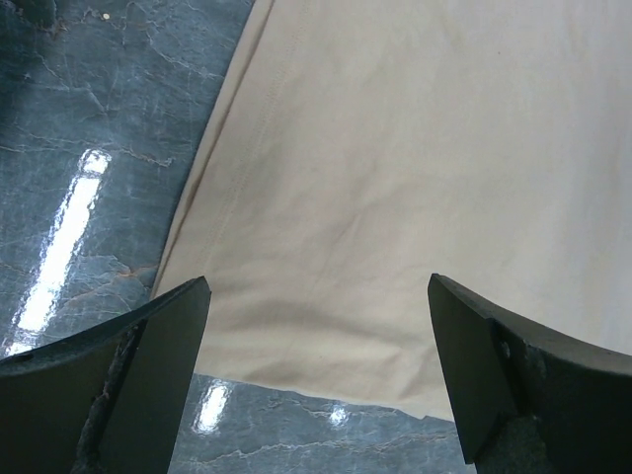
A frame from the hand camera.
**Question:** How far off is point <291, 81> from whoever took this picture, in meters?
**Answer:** 0.238

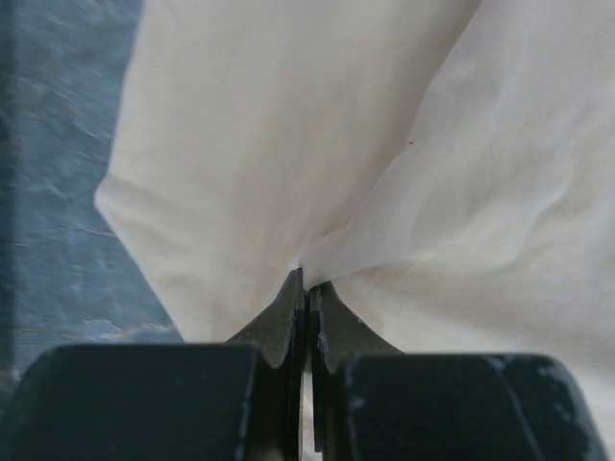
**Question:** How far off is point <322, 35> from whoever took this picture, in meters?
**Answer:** 0.172

